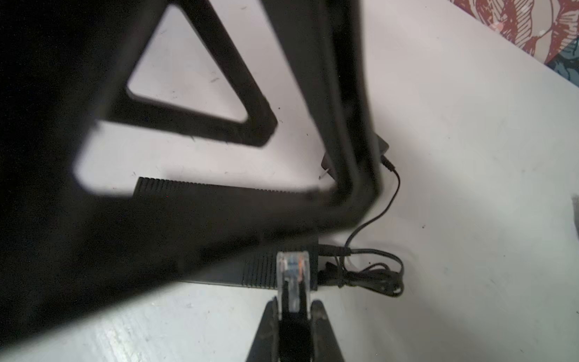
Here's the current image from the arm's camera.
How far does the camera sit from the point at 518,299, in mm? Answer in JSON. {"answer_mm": 186}
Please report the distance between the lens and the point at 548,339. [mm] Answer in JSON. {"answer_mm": 176}
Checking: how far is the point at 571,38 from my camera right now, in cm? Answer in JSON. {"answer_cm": 30.1}
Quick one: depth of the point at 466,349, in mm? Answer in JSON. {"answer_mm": 171}
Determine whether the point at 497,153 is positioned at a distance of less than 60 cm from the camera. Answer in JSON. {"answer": true}
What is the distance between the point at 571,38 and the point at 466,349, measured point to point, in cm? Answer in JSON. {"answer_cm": 40.2}
